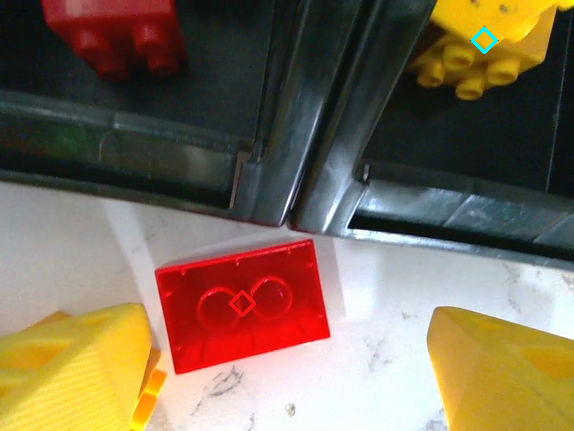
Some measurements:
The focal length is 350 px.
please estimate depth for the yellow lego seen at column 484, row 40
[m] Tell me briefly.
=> I'd say 0.098m.
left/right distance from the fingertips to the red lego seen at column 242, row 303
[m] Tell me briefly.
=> Approximately 0.014m left.
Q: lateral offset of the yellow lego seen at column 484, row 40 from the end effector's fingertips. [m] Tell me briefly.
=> Maybe 0.054m right.
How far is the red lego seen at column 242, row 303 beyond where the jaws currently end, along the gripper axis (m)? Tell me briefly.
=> About 0.012m.
